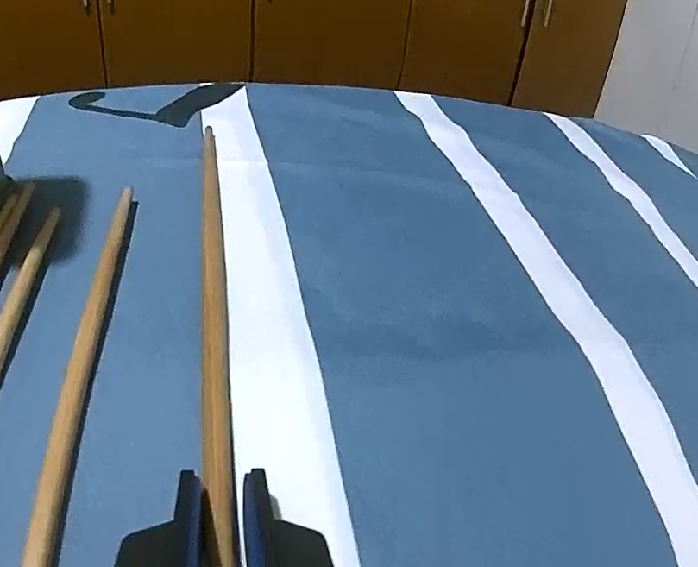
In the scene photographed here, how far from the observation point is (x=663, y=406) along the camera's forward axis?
0.589ft

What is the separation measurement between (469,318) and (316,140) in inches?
5.35

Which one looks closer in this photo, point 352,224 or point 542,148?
point 352,224

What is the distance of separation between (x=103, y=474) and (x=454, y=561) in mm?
95

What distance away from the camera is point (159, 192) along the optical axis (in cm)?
21.9

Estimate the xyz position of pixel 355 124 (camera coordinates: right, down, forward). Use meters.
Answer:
(0.007, -0.092, 0.300)

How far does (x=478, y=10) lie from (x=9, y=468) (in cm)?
154.6

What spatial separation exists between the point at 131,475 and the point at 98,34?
4.328ft

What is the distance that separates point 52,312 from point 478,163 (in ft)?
0.77

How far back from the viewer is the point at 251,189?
23.0 cm

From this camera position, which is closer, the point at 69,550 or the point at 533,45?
the point at 69,550

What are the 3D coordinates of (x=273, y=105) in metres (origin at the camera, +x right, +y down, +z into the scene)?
(-0.040, -0.106, 0.302)

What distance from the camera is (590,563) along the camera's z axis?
0.13 m

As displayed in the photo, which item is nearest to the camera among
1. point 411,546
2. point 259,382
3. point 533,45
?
point 411,546

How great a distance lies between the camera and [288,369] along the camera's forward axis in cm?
15.8

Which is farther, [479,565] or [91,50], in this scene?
[91,50]

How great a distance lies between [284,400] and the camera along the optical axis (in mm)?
149

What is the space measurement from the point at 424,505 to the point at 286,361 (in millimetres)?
60

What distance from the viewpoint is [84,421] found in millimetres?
130

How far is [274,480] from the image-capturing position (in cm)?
12.9

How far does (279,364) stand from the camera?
159 millimetres

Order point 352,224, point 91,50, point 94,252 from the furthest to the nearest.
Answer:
point 91,50 → point 352,224 → point 94,252

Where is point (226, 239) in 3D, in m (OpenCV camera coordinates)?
(-0.047, -0.017, 0.201)
